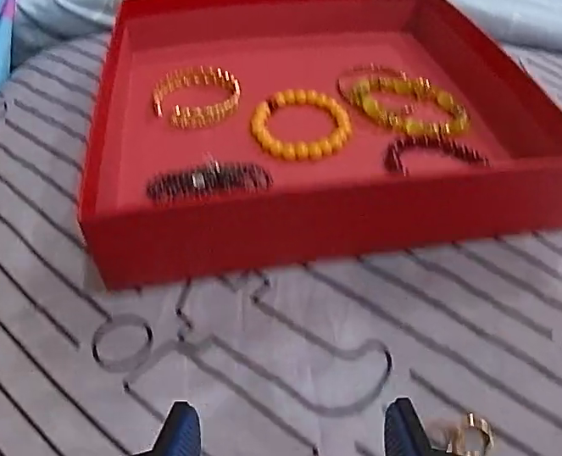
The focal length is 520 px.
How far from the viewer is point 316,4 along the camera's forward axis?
1.262 feet

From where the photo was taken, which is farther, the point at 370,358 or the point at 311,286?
the point at 311,286

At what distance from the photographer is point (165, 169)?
28.3cm

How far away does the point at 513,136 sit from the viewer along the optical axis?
0.969 feet

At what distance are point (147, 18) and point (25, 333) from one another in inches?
10.23

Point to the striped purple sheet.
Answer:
[205,404]

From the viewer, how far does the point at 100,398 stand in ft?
0.620

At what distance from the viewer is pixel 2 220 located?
0.256 m

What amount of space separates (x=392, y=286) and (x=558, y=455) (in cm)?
10.4

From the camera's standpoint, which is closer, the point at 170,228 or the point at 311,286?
the point at 170,228

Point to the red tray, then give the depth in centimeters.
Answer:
(341,226), 22.0 centimeters

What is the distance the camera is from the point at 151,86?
34.6 cm

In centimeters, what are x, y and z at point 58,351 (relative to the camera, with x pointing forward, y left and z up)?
(20.3, 9.5, -5.1)

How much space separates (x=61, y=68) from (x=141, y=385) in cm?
29.1

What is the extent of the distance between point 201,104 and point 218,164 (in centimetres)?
8.2

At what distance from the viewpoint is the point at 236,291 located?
0.744 feet

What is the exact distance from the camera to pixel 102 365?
19.9 cm

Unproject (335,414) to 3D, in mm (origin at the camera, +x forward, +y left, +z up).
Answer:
(186, -20, -70)

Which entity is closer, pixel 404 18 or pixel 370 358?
pixel 370 358
